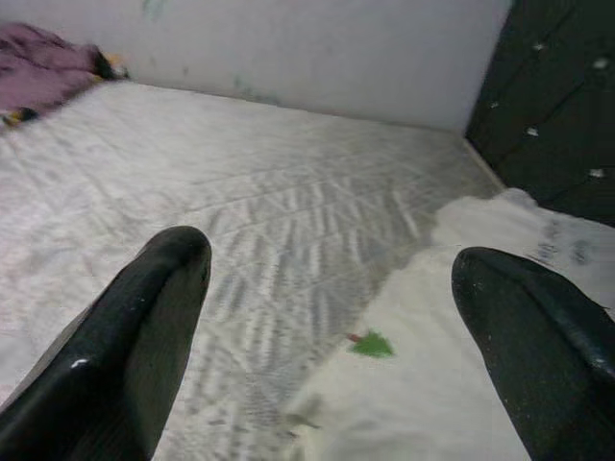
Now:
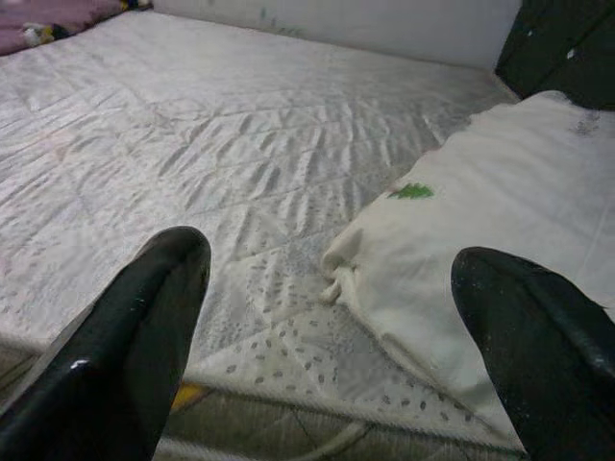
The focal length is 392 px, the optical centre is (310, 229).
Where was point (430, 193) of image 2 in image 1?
[391, 350]
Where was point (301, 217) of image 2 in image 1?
[265, 346]
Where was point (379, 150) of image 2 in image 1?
[349, 245]
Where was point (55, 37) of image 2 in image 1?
[24, 122]
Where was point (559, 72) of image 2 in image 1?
[525, 150]
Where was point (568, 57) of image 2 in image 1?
[531, 133]
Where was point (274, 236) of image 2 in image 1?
[235, 376]
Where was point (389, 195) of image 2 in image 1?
[349, 346]
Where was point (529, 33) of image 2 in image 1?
[494, 104]
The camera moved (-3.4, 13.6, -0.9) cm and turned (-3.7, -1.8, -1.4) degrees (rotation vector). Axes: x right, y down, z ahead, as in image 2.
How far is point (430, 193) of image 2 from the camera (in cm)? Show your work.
Match in image 1: (391, 350)
Lens distortion: small
Without the rotation = (391, 350) rotated by (3.7, 1.8, 1.4) degrees = (400, 326)
Disparity in y = 326 − 193 = 133 px
Pixels from centre = 326 − 229 = 97 px
Depth = (focal length × move down − pixels from centre × move ahead) ÷ disparity = (392 × 13.6 − 97 × (-0.9)) ÷ 133 = (5331.2 − (-87.3)) ÷ 133 = 5418.5 ÷ 133 = 40.7 cm
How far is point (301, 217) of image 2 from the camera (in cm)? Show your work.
Match in image 1: (265, 346)
Lens distortion: small
Without the rotation = (265, 346) rotated by (3.7, 1.8, 1.4) degrees = (276, 318)
Disparity in y = 318 − 217 = 101 px
Pixels from centre = 318 − 229 = 89 px
Depth = (focal length × move down − pixels from centre × move ahead) ÷ disparity = (392 × 13.6 − 89 × (-0.9)) ÷ 101 = (5331.2 − (-80.1)) ÷ 101 = 5411.3 ÷ 101 = 53.6 cm
